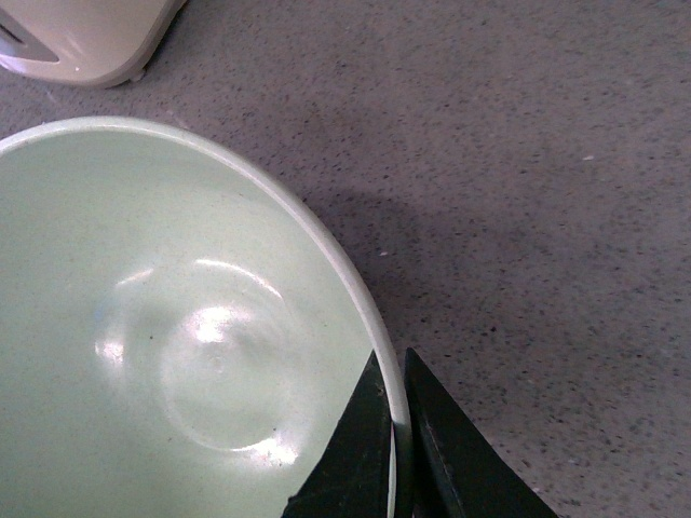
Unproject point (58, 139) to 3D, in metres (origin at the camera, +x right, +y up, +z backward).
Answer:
(-0.058, 0.025, -0.087)

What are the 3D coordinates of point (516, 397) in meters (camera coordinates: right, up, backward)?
(0.084, -0.066, -0.212)

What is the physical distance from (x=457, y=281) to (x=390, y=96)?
0.417 feet

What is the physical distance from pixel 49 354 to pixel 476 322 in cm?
18.7

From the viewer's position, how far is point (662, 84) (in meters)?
0.237

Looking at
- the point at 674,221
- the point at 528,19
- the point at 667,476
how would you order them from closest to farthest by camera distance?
the point at 667,476
the point at 674,221
the point at 528,19

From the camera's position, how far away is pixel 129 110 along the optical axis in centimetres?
32.1

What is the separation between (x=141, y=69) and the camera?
0.318 meters

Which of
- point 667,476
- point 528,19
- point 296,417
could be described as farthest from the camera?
point 528,19

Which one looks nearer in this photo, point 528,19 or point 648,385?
point 648,385

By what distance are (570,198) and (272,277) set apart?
0.587ft

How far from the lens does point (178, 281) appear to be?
0.471ft

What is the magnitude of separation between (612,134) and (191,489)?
26.5 centimetres

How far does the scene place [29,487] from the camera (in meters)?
0.136

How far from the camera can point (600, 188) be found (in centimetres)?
22.9

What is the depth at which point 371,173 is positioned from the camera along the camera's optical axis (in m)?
0.262

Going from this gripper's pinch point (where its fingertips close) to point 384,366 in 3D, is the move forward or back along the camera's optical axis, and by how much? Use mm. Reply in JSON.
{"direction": "back", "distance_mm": 18}

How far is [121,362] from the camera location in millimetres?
150

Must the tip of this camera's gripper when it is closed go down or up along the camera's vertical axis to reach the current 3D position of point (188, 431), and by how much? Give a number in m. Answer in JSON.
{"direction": "down", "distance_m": 0.035}

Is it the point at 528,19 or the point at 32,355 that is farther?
the point at 528,19

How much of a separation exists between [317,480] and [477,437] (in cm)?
2.8

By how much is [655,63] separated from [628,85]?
20mm

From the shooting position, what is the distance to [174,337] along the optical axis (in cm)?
14.7

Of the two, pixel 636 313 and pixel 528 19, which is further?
pixel 528 19

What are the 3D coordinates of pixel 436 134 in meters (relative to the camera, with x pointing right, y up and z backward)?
(0.055, 0.079, -0.259)

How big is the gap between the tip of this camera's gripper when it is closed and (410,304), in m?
0.138

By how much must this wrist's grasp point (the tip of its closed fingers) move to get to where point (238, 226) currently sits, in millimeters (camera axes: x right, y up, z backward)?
(-40, 34, -27)
